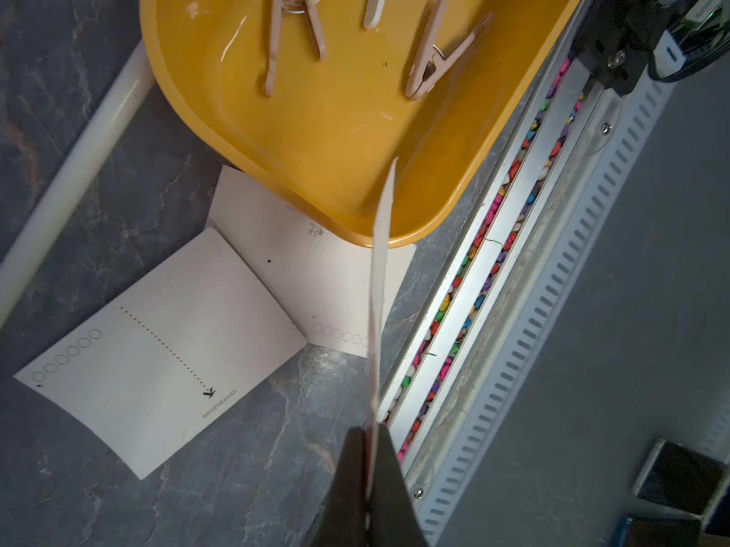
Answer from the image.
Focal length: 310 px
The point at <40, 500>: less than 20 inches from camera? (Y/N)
Y.
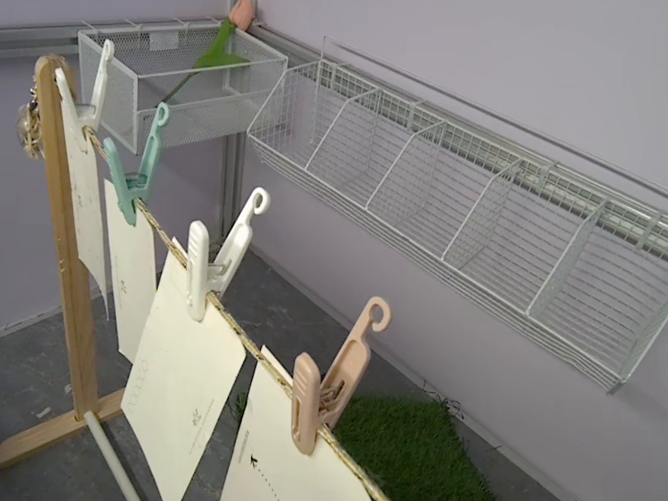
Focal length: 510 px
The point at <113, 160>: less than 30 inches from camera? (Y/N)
Y.
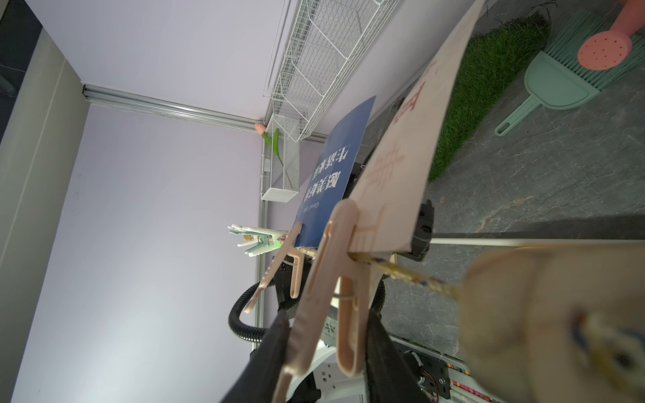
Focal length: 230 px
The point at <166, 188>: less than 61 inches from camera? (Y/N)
Y.
